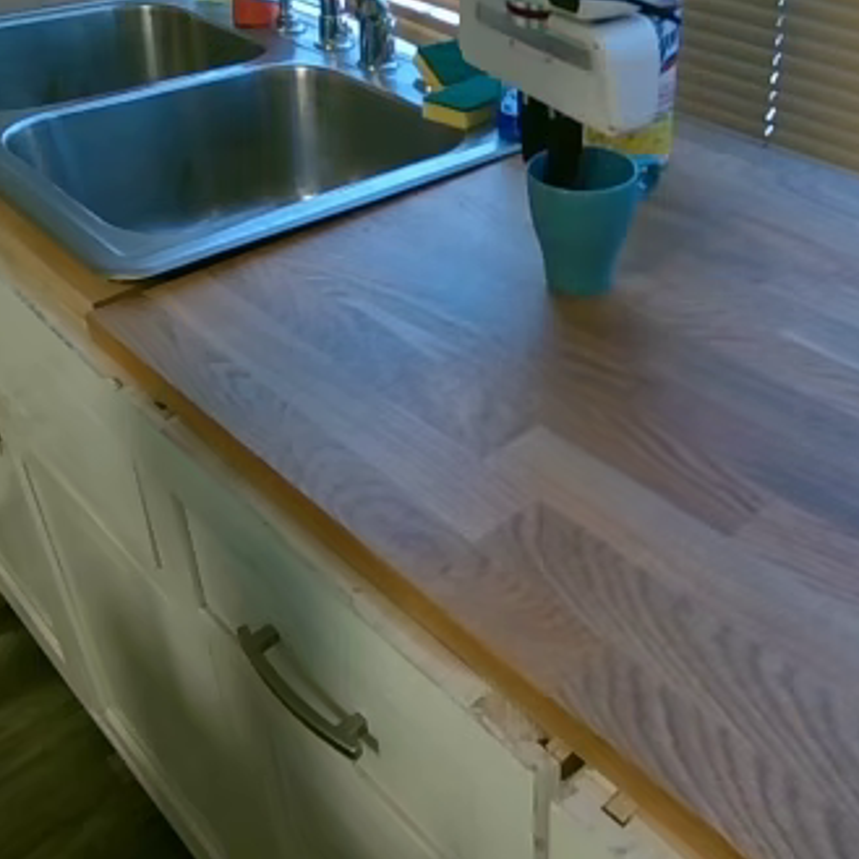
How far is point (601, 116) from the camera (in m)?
0.683
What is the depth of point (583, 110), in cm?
69.8
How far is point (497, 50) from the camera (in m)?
0.763
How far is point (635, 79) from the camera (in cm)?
66.3
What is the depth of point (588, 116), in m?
0.695
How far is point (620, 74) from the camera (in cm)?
65.5
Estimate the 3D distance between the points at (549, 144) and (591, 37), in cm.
12.2
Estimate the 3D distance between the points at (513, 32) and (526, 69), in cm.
2.8
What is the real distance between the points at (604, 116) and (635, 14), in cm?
6.8
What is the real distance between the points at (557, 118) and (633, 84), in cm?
9.1
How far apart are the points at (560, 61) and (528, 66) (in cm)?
4.0
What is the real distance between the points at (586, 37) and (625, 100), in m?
0.047
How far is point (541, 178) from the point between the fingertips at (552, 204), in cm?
2.4
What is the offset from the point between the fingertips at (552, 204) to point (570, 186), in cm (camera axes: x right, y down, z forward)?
1.4, -1.2, -1.7
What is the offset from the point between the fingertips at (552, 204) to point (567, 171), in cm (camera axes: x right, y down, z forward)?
1.2, -2.2, -3.0
